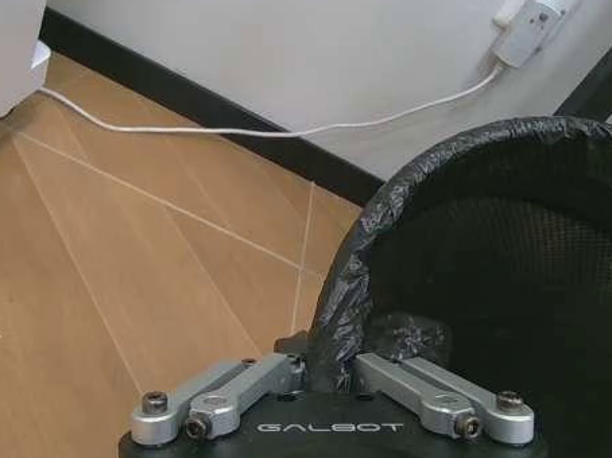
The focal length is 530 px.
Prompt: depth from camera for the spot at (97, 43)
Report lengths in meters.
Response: About 0.801 meters from the camera.

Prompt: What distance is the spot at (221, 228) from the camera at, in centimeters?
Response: It's 69.3 centimeters away.

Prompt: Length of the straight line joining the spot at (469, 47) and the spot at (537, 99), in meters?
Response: Around 0.133 meters, point to point.

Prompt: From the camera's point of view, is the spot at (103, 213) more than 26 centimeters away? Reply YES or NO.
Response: YES.

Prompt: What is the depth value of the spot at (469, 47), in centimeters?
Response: Maybe 77.3 centimeters.

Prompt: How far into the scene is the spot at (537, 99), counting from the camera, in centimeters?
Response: Its depth is about 80.6 centimeters.

